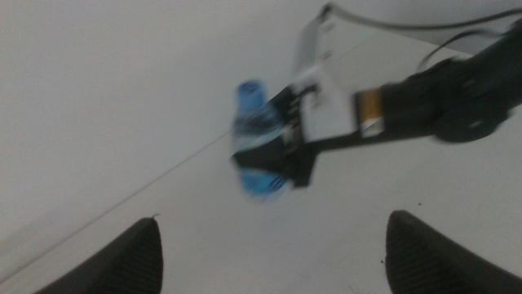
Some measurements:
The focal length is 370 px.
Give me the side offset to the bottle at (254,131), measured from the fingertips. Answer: 10 mm to the left.
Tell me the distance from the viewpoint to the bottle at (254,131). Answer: 381 mm.
